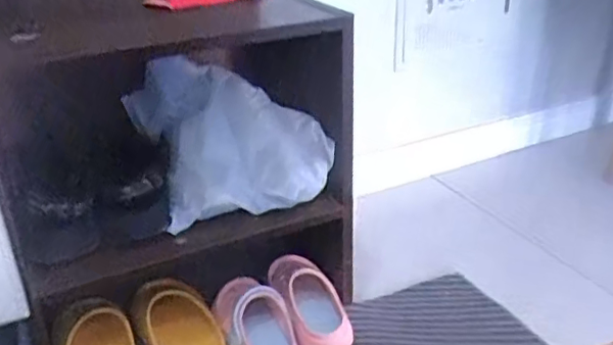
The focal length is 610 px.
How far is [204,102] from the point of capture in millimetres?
962

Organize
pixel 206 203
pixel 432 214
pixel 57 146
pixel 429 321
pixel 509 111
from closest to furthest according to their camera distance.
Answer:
pixel 57 146 < pixel 206 203 < pixel 429 321 < pixel 432 214 < pixel 509 111

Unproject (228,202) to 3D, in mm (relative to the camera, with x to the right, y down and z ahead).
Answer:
(-109, 42, 853)

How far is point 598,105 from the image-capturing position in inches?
61.61

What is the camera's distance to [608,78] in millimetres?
2023

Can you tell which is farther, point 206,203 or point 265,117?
point 265,117

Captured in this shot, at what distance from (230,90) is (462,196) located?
1.955ft

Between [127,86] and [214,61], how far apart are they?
0.457 feet

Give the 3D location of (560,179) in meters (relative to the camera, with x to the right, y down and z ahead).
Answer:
(0.590, 0.015, 1.408)

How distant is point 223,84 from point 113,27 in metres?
0.19

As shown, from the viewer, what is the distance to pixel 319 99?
875mm

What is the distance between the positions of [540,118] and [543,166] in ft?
0.55

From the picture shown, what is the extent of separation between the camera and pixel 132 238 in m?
0.83

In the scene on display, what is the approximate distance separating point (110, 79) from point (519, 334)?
0.73 meters

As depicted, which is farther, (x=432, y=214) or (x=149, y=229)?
(x=432, y=214)

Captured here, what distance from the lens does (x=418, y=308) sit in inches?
37.98

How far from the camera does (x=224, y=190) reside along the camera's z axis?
2.818 feet

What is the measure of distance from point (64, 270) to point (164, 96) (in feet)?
0.98

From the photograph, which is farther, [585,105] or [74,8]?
[585,105]

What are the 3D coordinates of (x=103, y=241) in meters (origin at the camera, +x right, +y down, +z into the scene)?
(-0.268, 0.091, 0.813)

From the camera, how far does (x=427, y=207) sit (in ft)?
4.14

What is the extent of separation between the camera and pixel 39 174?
0.76 m

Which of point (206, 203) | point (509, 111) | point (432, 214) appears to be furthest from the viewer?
point (509, 111)
